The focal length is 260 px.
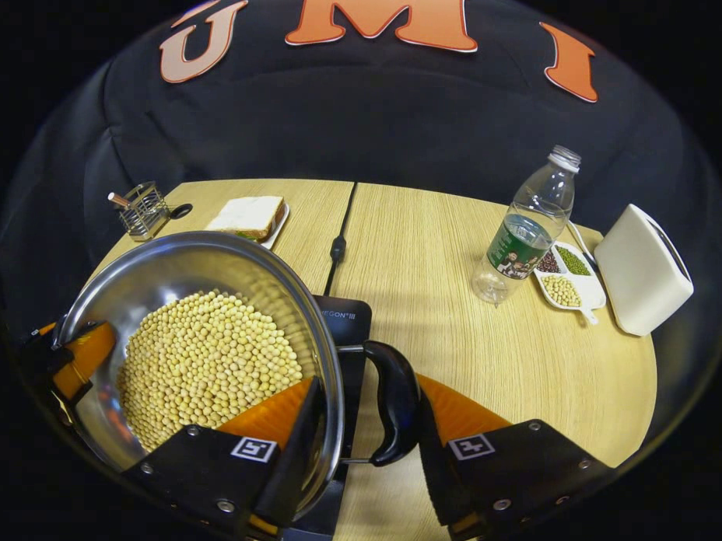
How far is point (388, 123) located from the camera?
1.427 feet

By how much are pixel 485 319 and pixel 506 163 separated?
0.413 m

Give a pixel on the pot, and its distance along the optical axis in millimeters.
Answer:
[171, 260], 173 millimeters

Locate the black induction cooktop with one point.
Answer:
(346, 322)

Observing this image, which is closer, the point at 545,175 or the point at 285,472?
the point at 285,472

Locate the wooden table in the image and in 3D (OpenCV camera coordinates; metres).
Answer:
(435, 260), at (0.101, -0.018, 0.339)

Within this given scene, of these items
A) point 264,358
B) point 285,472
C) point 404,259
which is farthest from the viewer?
point 404,259

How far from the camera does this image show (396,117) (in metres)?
0.424

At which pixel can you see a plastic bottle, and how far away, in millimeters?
(529, 221), 197 millimeters

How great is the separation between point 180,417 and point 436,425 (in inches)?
7.11

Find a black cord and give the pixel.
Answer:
[336, 248]

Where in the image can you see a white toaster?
(642, 267)

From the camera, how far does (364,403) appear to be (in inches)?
7.89

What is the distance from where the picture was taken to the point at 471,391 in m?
0.210

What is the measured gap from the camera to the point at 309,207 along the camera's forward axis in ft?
1.416

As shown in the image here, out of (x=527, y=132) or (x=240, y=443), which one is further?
(x=527, y=132)

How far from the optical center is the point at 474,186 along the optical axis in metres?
0.511

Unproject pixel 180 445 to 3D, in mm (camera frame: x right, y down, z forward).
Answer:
(-60, 64, 48)

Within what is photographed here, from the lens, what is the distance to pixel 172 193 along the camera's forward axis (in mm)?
503

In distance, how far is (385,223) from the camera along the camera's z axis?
0.394 meters

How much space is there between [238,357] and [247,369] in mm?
13

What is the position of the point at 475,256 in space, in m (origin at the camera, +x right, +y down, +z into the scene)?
(0.167, -0.027, 0.349)

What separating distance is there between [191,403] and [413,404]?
6.24 inches
